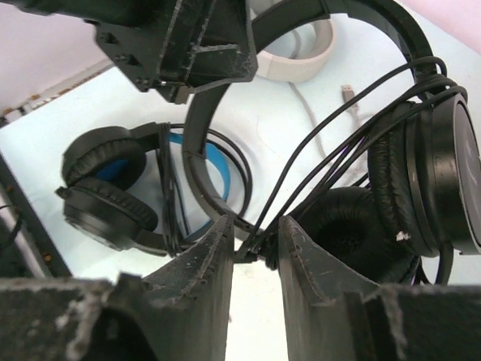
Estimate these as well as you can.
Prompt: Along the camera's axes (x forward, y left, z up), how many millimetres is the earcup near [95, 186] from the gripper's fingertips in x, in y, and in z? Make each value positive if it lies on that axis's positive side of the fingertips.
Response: (215, 169, 12)

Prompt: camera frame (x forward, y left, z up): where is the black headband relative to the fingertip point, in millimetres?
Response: (29, -59, 108)

